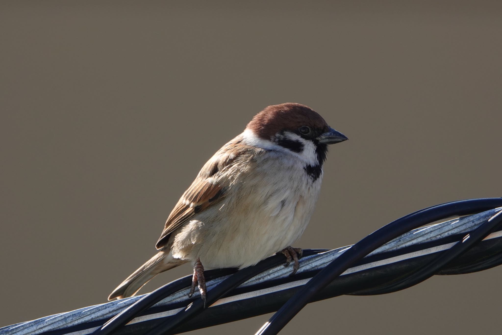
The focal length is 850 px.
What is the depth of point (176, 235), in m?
0.38
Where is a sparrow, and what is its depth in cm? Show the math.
Location: (246, 199)
Edge pixels: (108, 298), (325, 123)
Size in the image = √((325 − 108)² + (298 − 123)²) = 279 px
Real size ≈ 12.1 cm
Distance from the camera = focal length × real size / size in the image = 850 × 12.1 / 279 = 36.9 cm
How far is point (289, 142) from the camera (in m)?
0.39
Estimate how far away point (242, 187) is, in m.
0.36
